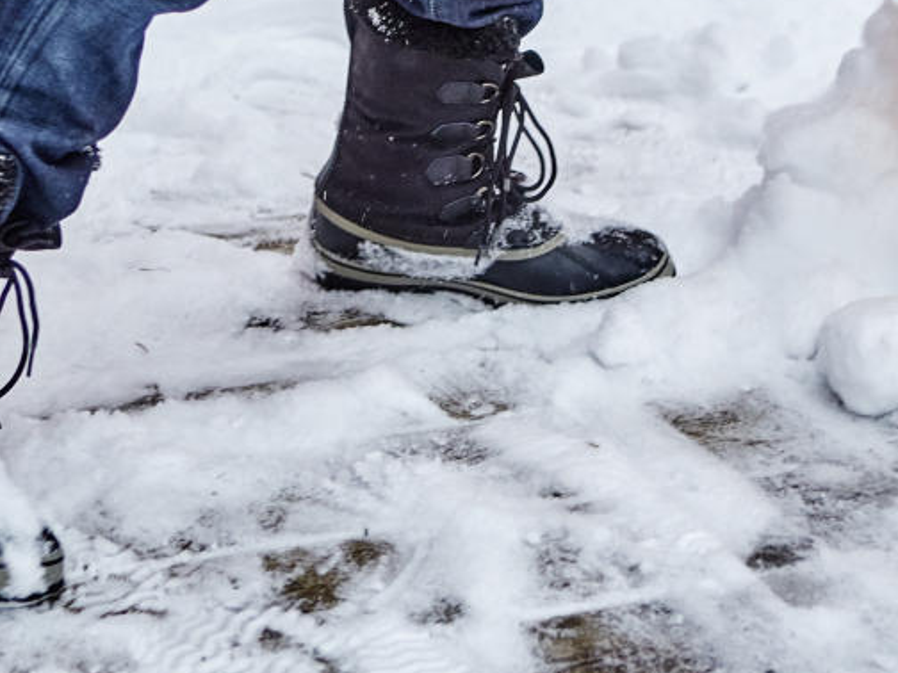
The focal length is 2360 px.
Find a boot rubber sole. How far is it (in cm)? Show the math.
Position in the image: (476, 287)
Opposite edges: (312, 246), (676, 273)
Span in the image = √((676 − 312)² + (273 − 246)²) = 365 px
True span ≈ 33.6 cm
Distance from the camera = focal length × true span / span in the image = 2360 × 33.6 / 365 = 217.2 cm
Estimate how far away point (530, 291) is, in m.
2.158
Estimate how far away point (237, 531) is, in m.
1.758
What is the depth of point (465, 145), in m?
2.163
